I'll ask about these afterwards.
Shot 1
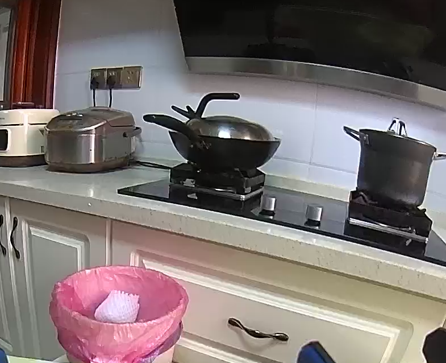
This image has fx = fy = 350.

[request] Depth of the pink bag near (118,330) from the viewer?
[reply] 0.476m
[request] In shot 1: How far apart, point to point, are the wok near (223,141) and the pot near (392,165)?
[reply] 0.402m
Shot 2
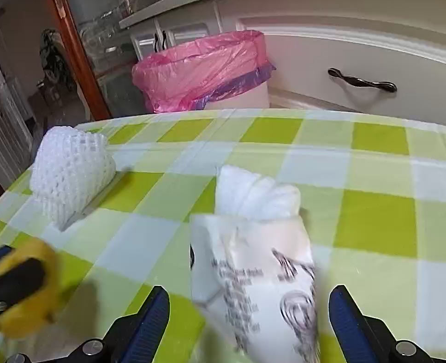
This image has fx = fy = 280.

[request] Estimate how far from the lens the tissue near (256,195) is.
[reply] 0.162m
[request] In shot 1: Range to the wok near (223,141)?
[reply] 0.835m
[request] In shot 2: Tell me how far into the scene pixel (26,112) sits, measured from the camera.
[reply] 3.932m
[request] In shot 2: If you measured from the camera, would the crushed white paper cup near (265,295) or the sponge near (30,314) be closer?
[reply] the crushed white paper cup
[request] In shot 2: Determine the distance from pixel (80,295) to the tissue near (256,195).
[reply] 0.151m
